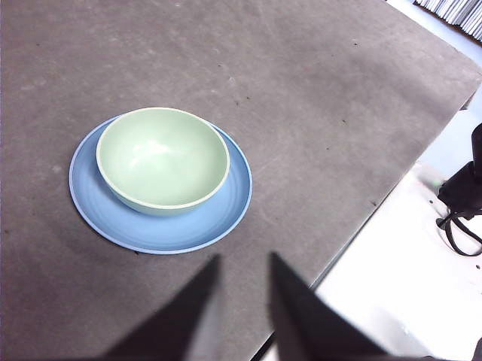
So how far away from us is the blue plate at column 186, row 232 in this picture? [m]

Around 0.382 metres.

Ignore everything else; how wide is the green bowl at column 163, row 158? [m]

I'd estimate 0.142 metres.

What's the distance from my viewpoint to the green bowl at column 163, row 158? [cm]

Around 43.0 centimetres.

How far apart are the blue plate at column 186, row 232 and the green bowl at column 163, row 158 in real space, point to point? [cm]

Roughly 10.6 centimetres in a straight line.

